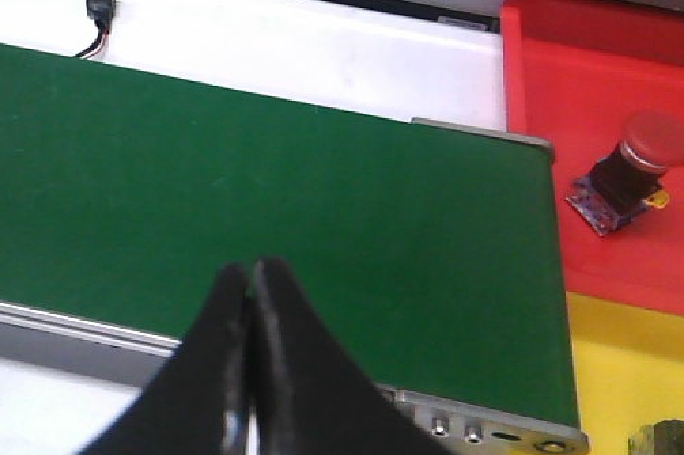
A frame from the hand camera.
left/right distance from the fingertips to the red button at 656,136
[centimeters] right 21.6
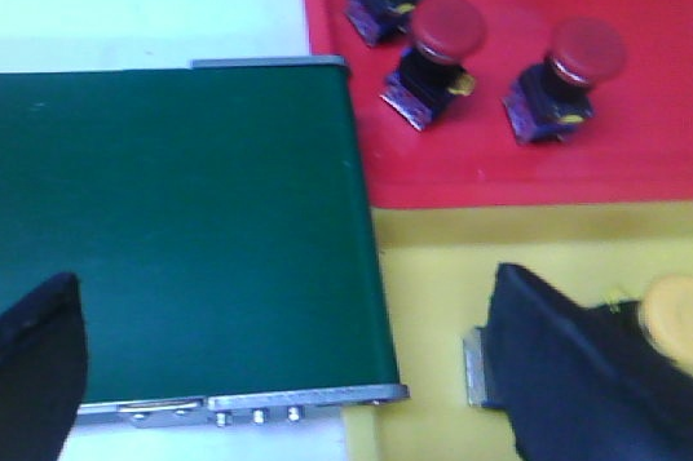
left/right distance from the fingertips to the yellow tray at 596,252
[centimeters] right 16.8
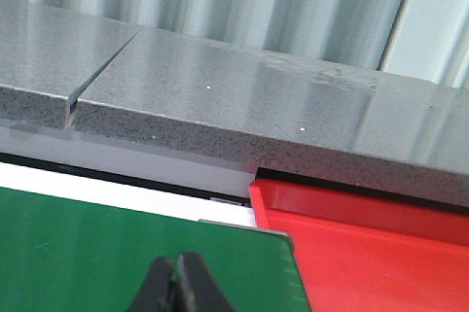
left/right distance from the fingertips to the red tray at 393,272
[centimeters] right 21.9
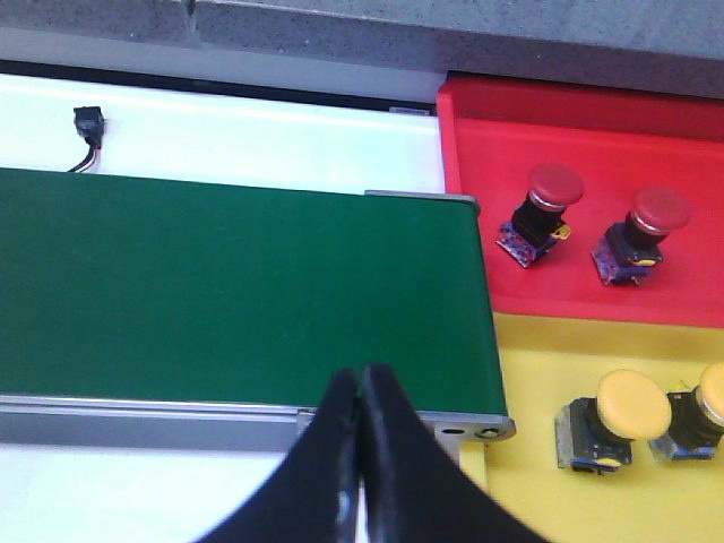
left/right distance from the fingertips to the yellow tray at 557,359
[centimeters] right 13.2
